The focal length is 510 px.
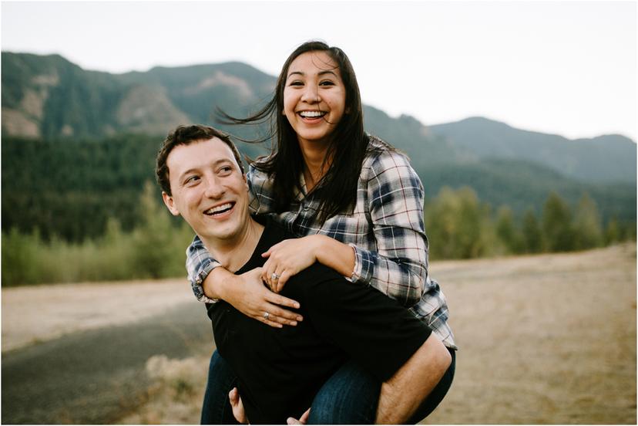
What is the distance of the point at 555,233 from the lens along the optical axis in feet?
186

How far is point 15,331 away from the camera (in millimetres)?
14555

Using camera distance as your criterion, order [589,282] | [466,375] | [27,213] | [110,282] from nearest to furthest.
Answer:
[466,375]
[589,282]
[110,282]
[27,213]

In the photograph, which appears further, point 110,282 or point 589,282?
point 110,282

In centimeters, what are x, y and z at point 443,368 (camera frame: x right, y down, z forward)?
(47, 58, 192)

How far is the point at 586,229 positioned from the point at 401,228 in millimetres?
63301

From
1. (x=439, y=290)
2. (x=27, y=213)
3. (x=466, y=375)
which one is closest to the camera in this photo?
(x=439, y=290)

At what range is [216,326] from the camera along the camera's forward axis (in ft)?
7.52

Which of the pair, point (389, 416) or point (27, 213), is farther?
point (27, 213)

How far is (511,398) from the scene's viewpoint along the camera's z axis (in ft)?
27.9

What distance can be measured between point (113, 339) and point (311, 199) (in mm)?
13428

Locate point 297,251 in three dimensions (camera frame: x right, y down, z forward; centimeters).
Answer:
(-8, 15, 197)

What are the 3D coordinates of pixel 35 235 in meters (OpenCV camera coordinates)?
(-22.74, 1.82, 41.03)

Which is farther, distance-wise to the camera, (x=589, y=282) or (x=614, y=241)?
(x=614, y=241)

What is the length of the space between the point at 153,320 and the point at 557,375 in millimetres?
12012

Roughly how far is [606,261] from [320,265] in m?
30.4

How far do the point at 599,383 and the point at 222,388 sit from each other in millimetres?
8408

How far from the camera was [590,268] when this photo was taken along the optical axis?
2505 centimetres

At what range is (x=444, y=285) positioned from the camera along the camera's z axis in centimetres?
2266

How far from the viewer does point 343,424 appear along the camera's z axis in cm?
194

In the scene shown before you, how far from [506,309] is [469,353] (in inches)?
214

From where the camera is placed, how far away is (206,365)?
1075 cm

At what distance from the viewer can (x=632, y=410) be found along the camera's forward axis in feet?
24.9
